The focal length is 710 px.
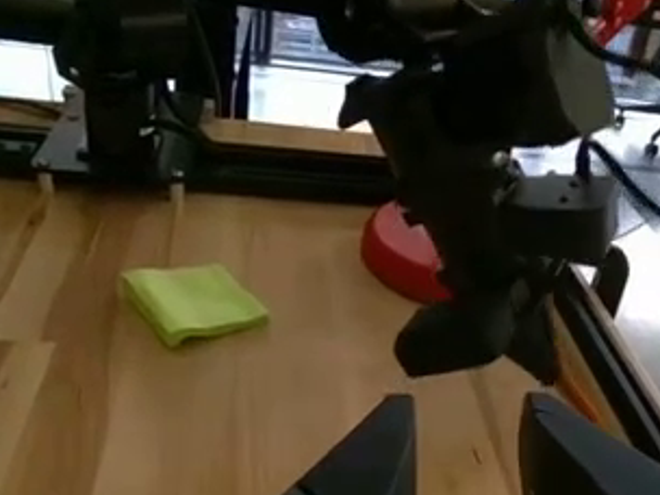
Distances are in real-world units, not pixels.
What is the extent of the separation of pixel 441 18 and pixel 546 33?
72 mm

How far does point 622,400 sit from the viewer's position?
453mm

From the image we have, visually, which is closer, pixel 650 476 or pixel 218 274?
pixel 650 476

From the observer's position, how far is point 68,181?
64.2 cm

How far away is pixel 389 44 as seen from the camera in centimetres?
40.9

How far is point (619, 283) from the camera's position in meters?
0.588

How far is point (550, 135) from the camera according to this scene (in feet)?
1.215

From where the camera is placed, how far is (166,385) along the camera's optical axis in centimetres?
44.0

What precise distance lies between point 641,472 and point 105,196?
1.995 ft

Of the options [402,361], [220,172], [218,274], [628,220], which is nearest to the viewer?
[402,361]

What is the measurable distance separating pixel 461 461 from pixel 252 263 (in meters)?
0.241

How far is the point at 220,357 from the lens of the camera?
468 mm

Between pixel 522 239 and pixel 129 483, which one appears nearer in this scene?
pixel 129 483

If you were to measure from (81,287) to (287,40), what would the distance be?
3.202 meters

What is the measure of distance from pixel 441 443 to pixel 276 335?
0.462ft

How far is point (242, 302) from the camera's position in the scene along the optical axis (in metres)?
0.512

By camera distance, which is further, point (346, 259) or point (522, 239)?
point (346, 259)

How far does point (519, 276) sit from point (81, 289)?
0.303 meters

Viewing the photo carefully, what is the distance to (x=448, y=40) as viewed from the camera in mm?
395

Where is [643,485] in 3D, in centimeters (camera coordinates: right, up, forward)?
(3.3, -2.5, 7.0)

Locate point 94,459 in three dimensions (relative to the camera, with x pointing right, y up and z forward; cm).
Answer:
(-12.4, -11.3, 38.5)

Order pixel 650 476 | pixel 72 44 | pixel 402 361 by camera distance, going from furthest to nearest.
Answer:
pixel 72 44 → pixel 402 361 → pixel 650 476

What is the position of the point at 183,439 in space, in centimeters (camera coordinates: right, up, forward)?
(-8.1, -10.8, 40.3)
